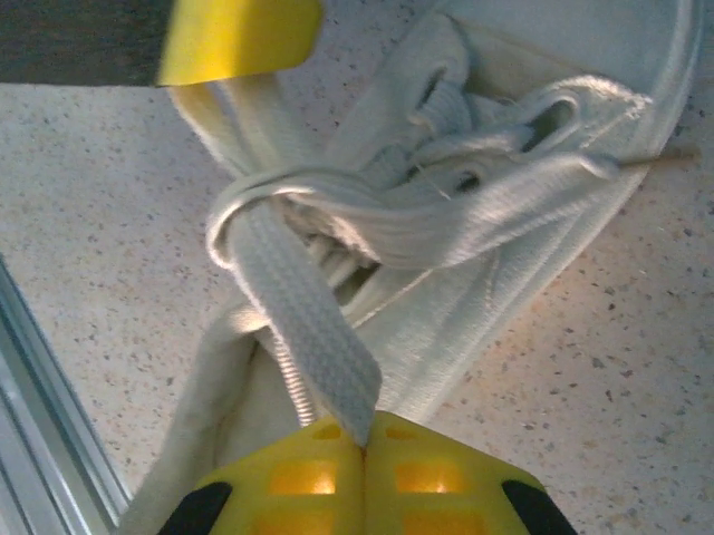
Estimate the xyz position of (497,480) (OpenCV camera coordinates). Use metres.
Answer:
(0.020, 0.030, 0.063)

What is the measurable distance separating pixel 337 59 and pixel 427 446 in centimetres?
18.2

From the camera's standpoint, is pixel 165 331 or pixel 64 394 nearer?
pixel 165 331

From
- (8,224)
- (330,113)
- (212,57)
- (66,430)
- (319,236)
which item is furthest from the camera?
(8,224)

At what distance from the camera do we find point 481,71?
0.130 metres

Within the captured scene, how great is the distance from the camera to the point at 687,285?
14.9cm

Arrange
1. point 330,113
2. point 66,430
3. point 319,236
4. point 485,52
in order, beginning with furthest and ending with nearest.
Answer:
point 66,430, point 330,113, point 485,52, point 319,236

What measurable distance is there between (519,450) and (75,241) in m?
0.265

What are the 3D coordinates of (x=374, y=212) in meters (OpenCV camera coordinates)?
(0.004, -0.014, 0.102)

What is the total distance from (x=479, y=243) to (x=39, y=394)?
288 mm

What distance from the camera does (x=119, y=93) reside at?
0.824 feet

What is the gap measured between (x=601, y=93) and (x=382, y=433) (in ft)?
0.341

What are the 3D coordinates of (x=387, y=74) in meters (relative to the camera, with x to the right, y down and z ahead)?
(0.010, -0.067, 0.147)

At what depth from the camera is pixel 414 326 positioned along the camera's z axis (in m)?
0.124

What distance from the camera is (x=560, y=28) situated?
0.392 ft

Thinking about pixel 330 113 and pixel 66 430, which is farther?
pixel 66 430

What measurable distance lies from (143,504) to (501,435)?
0.126m

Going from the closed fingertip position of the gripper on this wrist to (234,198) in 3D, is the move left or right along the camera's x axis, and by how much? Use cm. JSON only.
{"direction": "left", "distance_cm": 2.6}

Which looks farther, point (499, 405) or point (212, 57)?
point (499, 405)

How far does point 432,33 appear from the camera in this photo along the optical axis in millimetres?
138

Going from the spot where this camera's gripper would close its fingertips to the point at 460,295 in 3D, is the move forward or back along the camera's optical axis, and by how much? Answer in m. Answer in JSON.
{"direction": "forward", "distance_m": 0.030}

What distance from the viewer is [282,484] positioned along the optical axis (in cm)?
7.1

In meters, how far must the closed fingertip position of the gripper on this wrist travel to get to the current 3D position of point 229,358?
0.049

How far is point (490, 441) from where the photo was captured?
170 mm

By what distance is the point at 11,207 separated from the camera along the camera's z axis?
0.284 metres

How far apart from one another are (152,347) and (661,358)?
233 millimetres

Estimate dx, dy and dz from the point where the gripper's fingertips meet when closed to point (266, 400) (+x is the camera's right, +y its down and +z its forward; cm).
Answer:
(-2.8, 0.2, 3.3)
